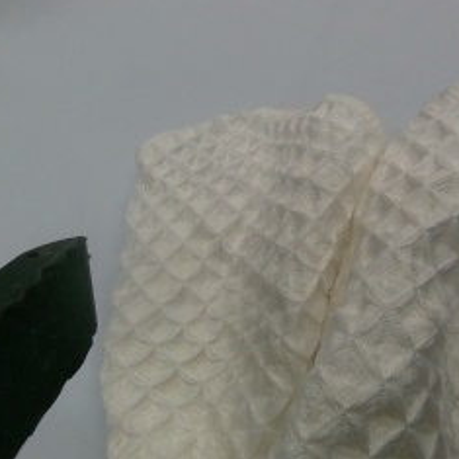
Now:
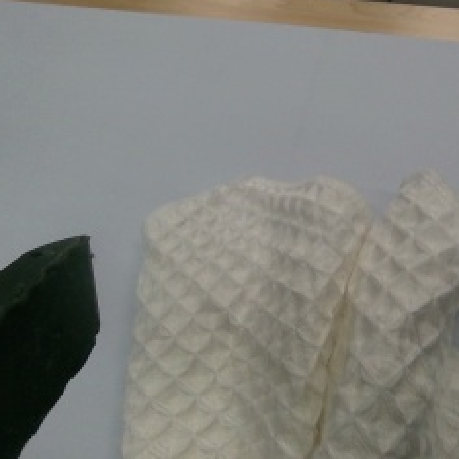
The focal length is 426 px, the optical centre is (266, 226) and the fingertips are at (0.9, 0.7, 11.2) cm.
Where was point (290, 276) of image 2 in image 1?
[290, 197]
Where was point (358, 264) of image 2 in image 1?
[368, 186]
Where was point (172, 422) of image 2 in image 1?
[156, 351]
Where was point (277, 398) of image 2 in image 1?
[270, 327]
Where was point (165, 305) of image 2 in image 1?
[154, 230]
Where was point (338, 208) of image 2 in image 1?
[349, 125]
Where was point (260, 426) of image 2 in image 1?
[250, 358]
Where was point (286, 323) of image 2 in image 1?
[283, 245]
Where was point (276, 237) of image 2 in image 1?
[279, 161]
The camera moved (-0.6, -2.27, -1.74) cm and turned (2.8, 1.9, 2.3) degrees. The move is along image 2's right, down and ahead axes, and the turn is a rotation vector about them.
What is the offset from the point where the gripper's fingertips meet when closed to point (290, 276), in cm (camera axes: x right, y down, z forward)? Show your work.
In image 1: (290, 197)
Lens distortion: small
With the camera's turn undone = (290, 197) rotated by (-2.8, -1.9, -2.3) degrees = (275, 217)
Disparity in y = 217 - 276 = -59 px
Pixels from centre = 217 - 226 = -9 px
Depth = (focal length * move down - pixels from centre * move ahead) / disparity = (426 * (-2.27) - (-9) * (-1.74)) / (-59) = (-967.02 - 15.66) / (-59) = -982.68 / (-59) = 16.7 cm
Right of the camera = (x - centre x) * depth / focal length = (290 - 266) * 16.7 / 426 = 0.9 cm
Down from the camera = (y - centre y) * depth / focal length = (276 - 226) * 16.7 / 426 = 2.0 cm
Offset = (right, down, depth) - fingertips = (0.9, 2.0, 16.7) - (0.9, 0.7, 11.2) = (0.0, 1.3, 5.5) cm
Would closing now pinch that exact spot? no
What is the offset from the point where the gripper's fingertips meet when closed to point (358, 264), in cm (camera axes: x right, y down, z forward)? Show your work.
In image 1: (368, 186)
Lens distortion: small
With the camera's turn undone = (368, 186) rotated by (-2.8, -1.9, -2.3) degrees = (352, 203)
Disparity in y = 203 - 264 = -61 px
Pixels from centre = 203 - 226 = -23 px
Depth = (focal length * move down - pixels from centre * move ahead) / disparity = (426 * (-2.27) - (-23) * (-1.74)) / (-61) = (-967.02 - 40.02) / (-61) = -1007.04 / (-61) = 16.5 cm
Right of the camera = (x - centre x) * depth / focal length = (358 - 266) * 16.5 / 426 = 3.6 cm
Down from the camera = (y - centre y) * depth / focal length = (264 - 226) * 16.5 / 426 = 1.5 cm
Offset = (right, down, depth) - fingertips = (3.6, 1.5, 16.5) - (0.9, 0.7, 11.2) = (2.7, 0.8, 5.3) cm
Would closing now pinch that exact spot? no
